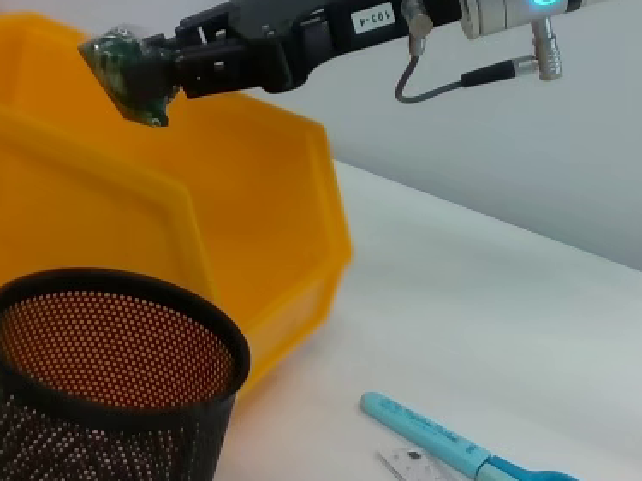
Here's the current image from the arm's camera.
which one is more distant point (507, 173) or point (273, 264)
point (507, 173)

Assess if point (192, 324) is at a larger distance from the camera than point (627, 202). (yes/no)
no

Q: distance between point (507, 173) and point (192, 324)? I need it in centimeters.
53.7 cm

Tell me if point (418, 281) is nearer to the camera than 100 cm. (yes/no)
yes

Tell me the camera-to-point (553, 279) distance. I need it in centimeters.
73.7 cm

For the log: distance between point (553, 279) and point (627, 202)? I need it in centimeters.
14.2 cm

